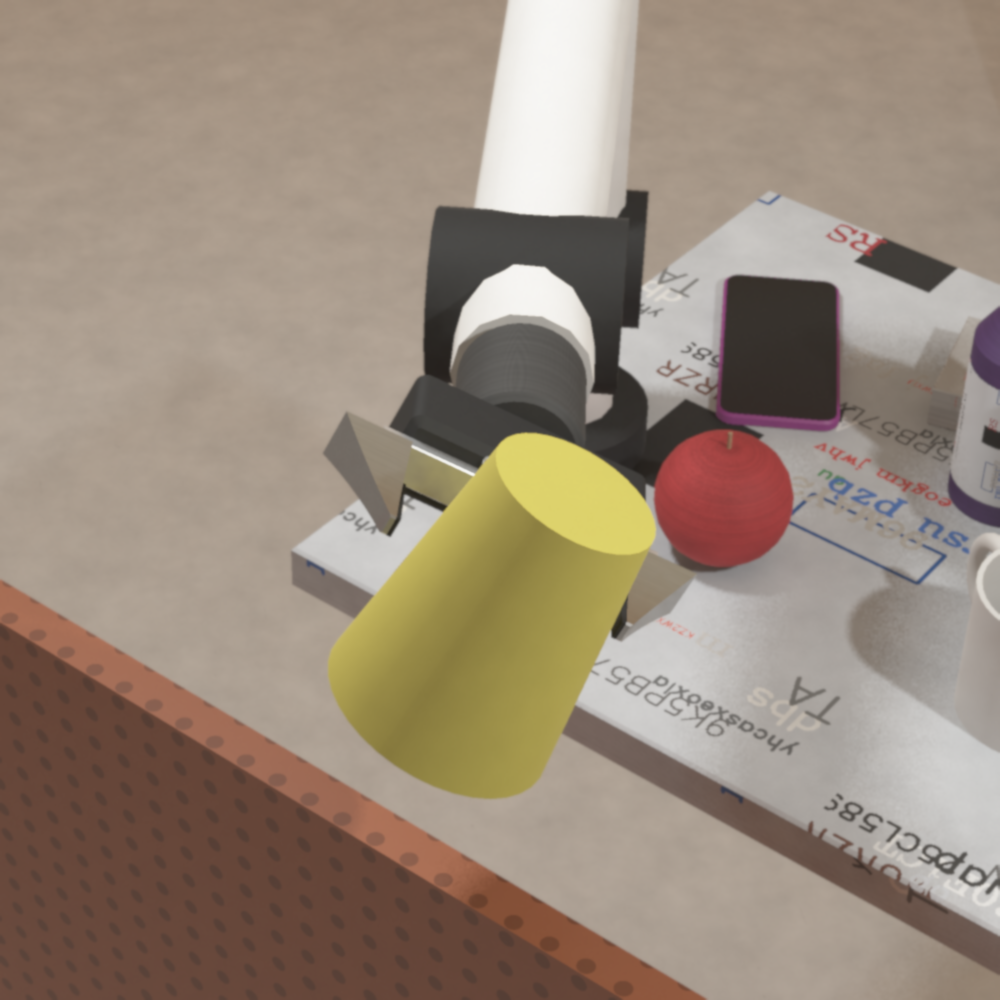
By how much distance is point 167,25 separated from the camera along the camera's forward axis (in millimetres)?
3697

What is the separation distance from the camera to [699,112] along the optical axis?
353.9 cm

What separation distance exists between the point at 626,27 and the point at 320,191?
7.150ft

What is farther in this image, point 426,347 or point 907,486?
point 907,486

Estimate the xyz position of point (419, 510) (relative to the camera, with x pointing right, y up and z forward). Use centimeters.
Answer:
(-4.7, -0.6, 145.1)

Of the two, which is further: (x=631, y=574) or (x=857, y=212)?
(x=857, y=212)

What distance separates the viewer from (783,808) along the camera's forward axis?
1.27 meters

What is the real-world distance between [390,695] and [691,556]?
0.53m

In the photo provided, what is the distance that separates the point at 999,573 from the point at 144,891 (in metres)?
0.48

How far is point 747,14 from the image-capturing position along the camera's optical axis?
3.77 meters

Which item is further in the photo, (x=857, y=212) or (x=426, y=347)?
(x=857, y=212)

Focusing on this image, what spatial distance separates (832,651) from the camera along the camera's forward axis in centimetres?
136.6

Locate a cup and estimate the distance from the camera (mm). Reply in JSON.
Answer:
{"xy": [495, 619], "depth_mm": 865}

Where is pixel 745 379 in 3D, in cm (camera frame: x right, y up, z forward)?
(15.2, 7.5, 154.6)

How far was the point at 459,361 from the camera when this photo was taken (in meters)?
1.04

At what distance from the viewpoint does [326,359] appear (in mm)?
3053

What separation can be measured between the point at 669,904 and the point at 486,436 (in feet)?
4.89

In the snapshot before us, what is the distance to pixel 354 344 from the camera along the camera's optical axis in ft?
10.10
